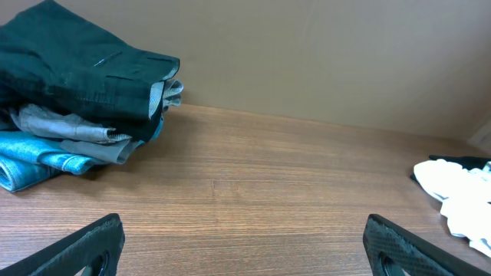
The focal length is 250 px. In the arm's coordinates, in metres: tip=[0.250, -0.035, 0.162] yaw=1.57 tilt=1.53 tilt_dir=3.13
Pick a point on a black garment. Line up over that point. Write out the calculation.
Black garment: at (72, 68)
Where the gripper would land: below the image
Gap right in the image ~ -0.199 m
Gap up in the image ~ 0.222 m
Image right, in the arm's axes = (cos(yaw), sin(yaw)) = (cos(1.57), sin(1.57)) = (0.001, 1.000)
Image up, in the arm's axes = (-sin(yaw), cos(yaw)) = (-1.000, 0.001)
Move = gap right * image right + gap up * image up = -0.199 * (0.001, 1.000) + 0.222 * (-1.000, 0.001) = (-0.222, -0.199) m
Target = tip + move = (0.250, -0.035) + (-0.222, -0.199) = (0.028, -0.234) m
Distance to move = sqrt((-0.222)**2 + (-0.199)**2) = 0.298 m
Lined up before the move (within 0.02 m)? 0.298 >= 0.02, so no
